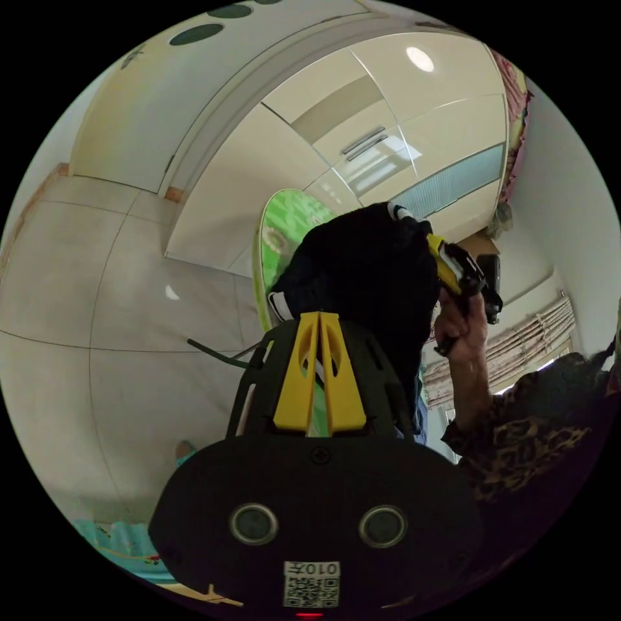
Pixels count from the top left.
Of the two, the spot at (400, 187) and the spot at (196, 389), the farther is the spot at (400, 187).
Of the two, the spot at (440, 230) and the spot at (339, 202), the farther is the spot at (440, 230).
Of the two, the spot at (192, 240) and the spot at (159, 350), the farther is the spot at (192, 240).
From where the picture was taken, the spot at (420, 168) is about 87.6 cm away.
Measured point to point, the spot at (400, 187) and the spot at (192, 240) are 150.2 cm apart.
